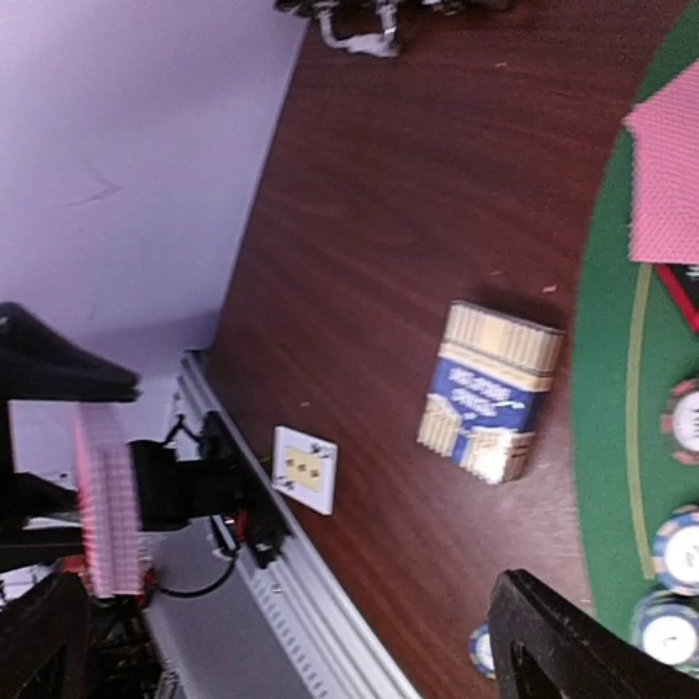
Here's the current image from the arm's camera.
**remaining TCP advance to the card near 305,457, in inches?**
About 11.7 inches.

**Is the target, the card near 305,457, left or right of where the fingers are?**
Right.

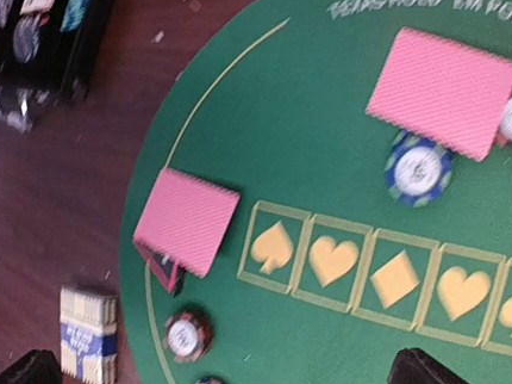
**remaining TCP advance to the top card near 444,90, in inches?**
About 6.5 inches.

**Is the target, the top card near 444,90, left or right of where the fingers are?**
Right.

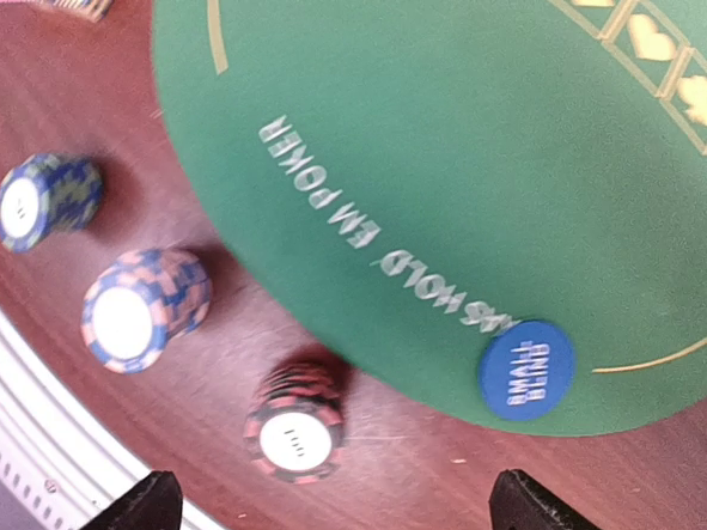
**remaining TCP advance to the blue disc near 528,365, in inches?**
About 3.1 inches.

**Is the target, the blue disc near 528,365, left or right of where the fingers are?**
Right.

